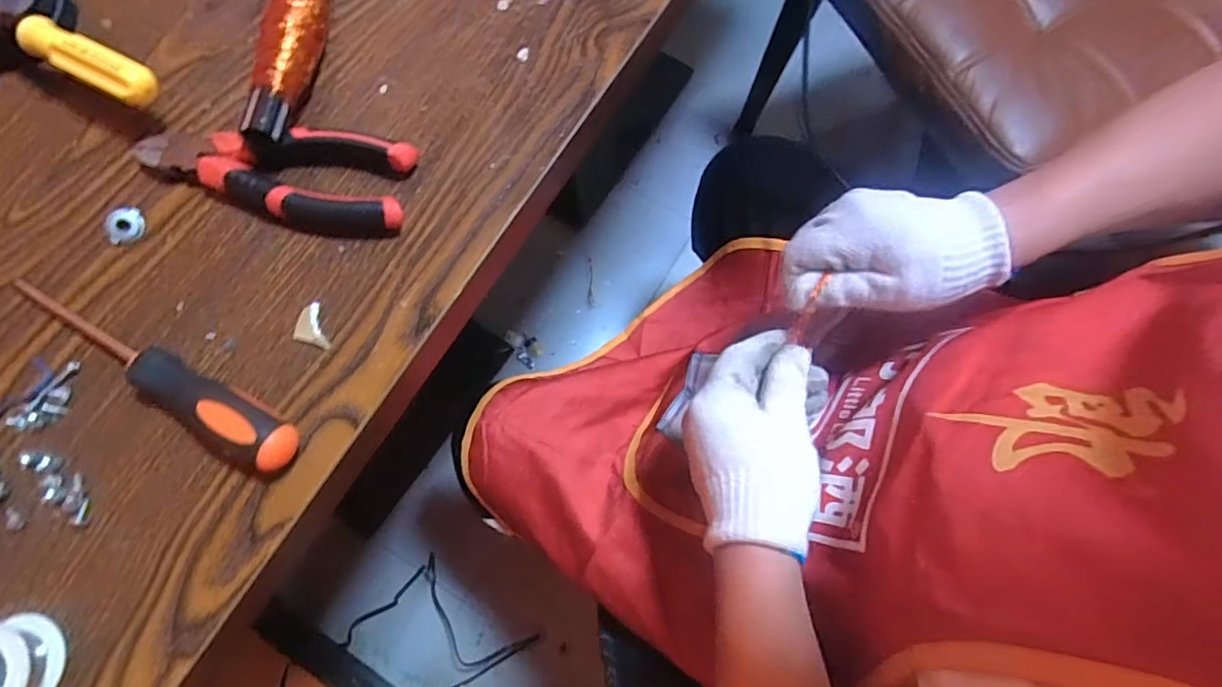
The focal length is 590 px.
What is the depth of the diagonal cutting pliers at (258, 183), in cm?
33.0
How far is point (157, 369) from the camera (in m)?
0.28
